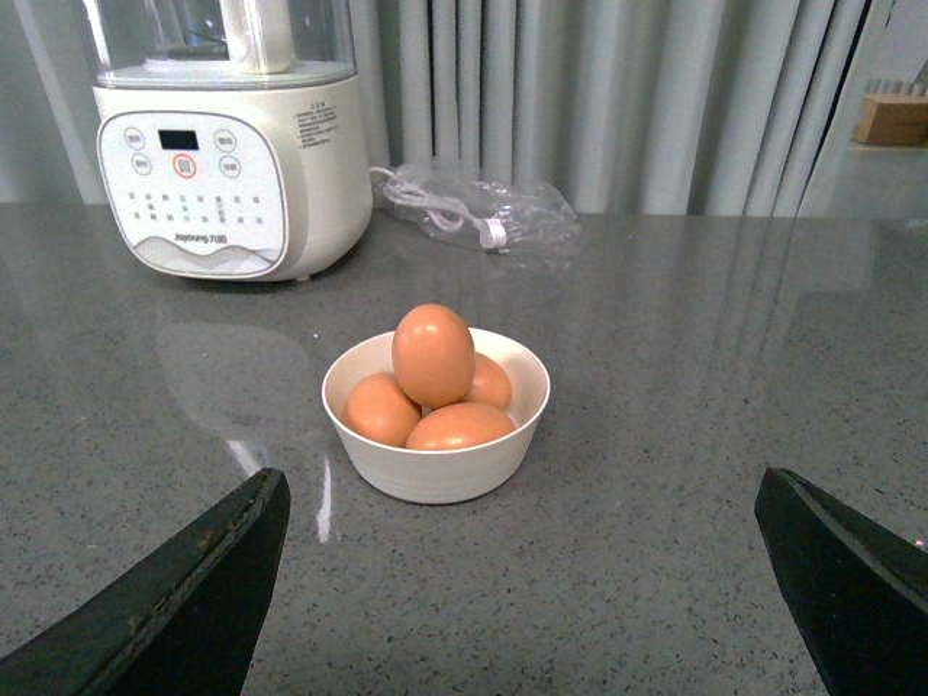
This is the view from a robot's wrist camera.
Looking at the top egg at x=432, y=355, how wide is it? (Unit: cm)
I'd estimate 4.1 centimetres.
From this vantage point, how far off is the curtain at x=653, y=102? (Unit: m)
Roughly 0.661 metres from the viewpoint.
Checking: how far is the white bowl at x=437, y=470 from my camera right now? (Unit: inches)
Somewhere near 10.3 inches.
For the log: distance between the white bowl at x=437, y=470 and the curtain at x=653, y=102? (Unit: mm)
My estimate is 574 millimetres.
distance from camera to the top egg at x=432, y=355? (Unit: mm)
Roughly 278 millimetres.
